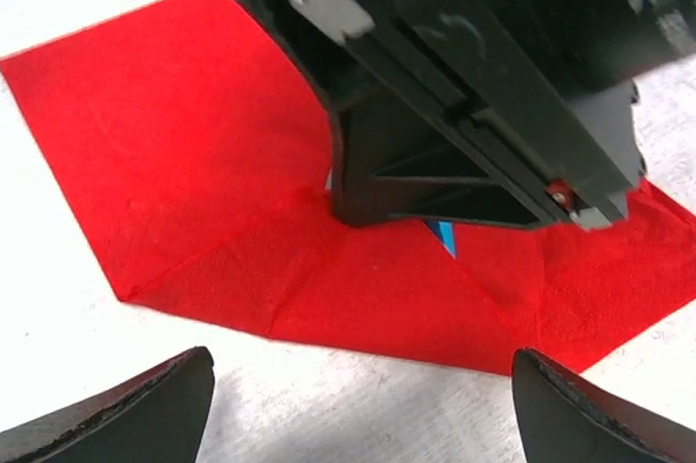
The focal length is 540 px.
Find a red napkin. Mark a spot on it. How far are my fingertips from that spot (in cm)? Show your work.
Where the fingertips would meet: pixel (363, 359), depth ≈ 14.9 cm
Red napkin: pixel (181, 132), depth ≈ 19.8 cm
Ahead = object depth - fingertip depth = 19.8 - 14.9 = 4.9 cm
Right of the fingertips ≈ -6.9 cm
Down from the fingertips ≈ -7.7 cm
Straight-line distance = √(ahead² + right² + down²) = √(4.9² + (-6.9)² + (-7.7)²) = 11.4 cm
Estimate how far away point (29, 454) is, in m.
0.077
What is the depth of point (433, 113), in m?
0.102
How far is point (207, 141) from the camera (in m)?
0.199
